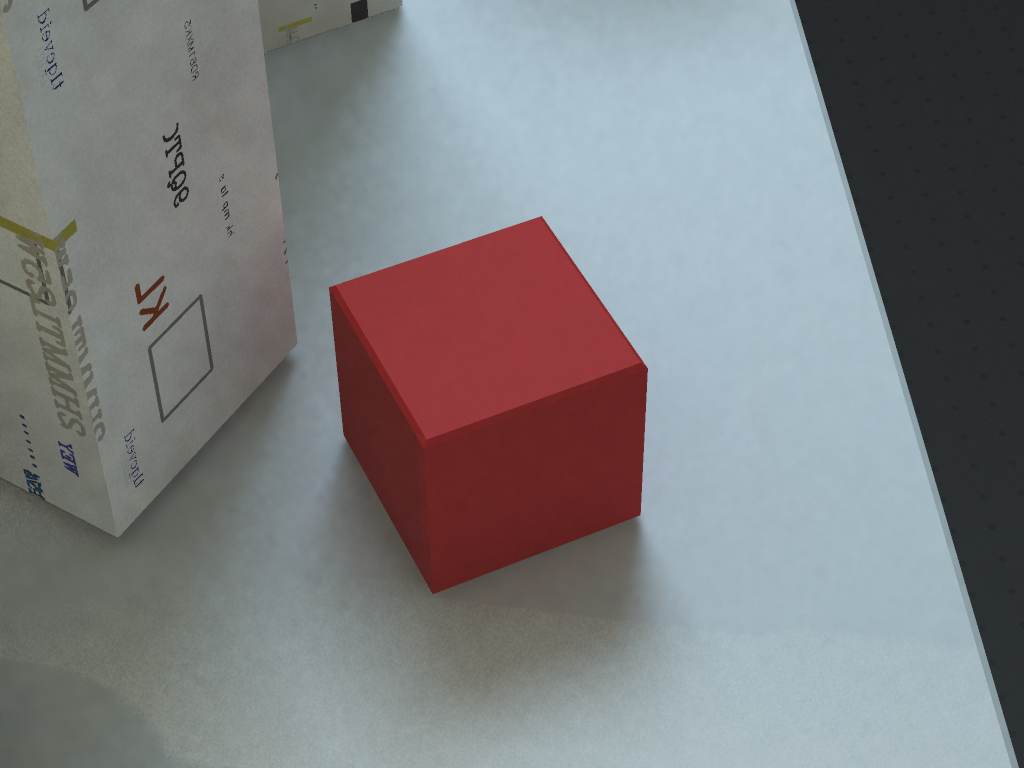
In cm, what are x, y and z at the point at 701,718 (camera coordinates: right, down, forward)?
(3.7, 6.5, 44.6)

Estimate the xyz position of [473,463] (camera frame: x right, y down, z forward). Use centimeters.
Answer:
(-0.7, 1.5, 44.2)

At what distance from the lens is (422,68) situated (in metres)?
0.578

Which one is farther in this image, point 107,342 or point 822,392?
point 822,392

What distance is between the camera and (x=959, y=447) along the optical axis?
1.437 metres

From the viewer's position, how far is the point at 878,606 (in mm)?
464

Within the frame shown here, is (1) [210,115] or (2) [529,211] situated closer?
(1) [210,115]

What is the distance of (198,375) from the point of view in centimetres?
47.6

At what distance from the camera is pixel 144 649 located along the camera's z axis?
1.505 feet

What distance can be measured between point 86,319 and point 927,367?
1.109 m

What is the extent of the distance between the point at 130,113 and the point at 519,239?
0.090 meters

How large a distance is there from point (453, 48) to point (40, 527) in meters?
0.176

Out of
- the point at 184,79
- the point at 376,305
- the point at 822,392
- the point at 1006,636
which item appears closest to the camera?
the point at 184,79

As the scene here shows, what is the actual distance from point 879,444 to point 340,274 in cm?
13.0

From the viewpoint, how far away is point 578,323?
0.452 m

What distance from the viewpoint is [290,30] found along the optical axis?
0.581m

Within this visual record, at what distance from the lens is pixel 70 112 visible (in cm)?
40.0

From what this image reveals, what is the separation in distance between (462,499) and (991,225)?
3.870ft

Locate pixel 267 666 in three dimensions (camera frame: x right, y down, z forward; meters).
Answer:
(-0.049, 0.056, 0.456)

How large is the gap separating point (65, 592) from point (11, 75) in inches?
5.02

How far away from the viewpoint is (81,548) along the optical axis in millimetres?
476

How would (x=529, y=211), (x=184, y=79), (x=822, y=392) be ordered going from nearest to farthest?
(x=184, y=79), (x=822, y=392), (x=529, y=211)

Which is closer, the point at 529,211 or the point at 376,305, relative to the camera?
the point at 376,305
